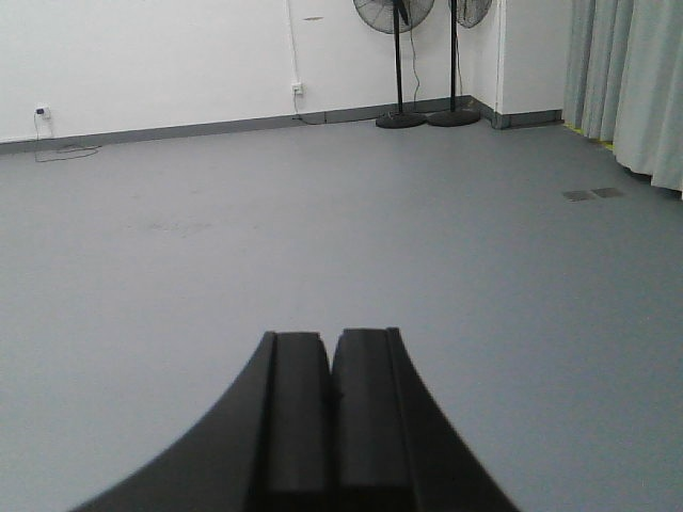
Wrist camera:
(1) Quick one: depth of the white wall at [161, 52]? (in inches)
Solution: 153.3
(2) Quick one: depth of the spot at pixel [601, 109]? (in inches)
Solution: 116.2
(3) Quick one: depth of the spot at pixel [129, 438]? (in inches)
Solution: 51.3
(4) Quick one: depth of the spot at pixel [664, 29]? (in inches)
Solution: 86.9
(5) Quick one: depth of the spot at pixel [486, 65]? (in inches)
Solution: 143.1
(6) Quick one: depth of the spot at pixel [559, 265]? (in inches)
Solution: 73.5
